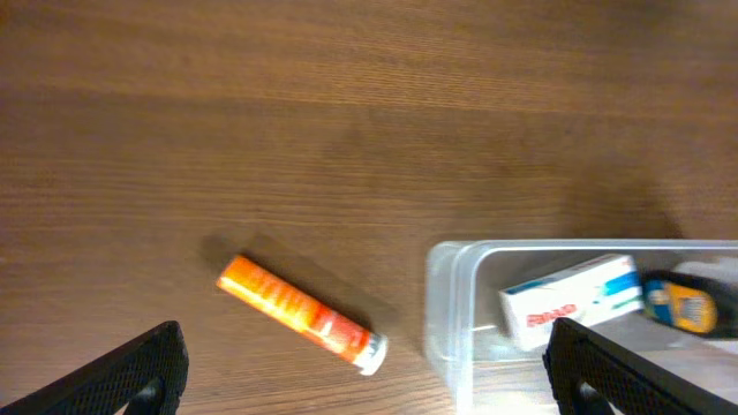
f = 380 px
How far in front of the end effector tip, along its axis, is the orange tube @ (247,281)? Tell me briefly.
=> Around 162 mm to go.
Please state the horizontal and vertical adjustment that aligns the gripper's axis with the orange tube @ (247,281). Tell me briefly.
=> Go 93 mm to the left and 105 mm down.
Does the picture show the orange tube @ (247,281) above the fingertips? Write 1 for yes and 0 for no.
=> 1.
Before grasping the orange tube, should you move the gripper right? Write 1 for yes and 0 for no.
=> 0
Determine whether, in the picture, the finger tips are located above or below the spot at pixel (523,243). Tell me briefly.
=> The finger tips appear below the spot at pixel (523,243) in the picture.
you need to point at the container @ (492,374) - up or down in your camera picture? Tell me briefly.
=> Needs to go down.
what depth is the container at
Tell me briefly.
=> About 345 mm.
